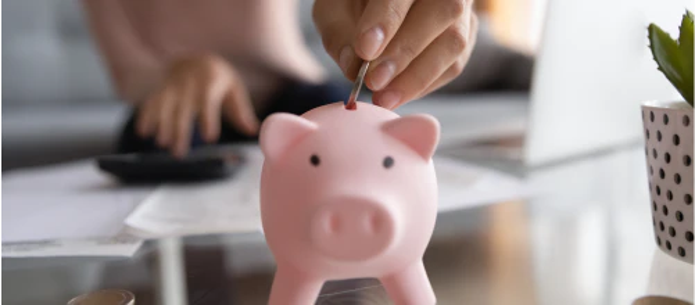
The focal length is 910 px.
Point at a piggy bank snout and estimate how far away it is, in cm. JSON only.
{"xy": [353, 229], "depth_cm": 35.4}
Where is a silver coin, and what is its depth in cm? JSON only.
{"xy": [358, 83], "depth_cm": 40.4}
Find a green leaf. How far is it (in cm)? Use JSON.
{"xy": [666, 54], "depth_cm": 43.1}
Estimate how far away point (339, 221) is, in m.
0.355
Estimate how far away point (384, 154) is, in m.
0.362
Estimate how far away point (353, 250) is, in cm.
35.8
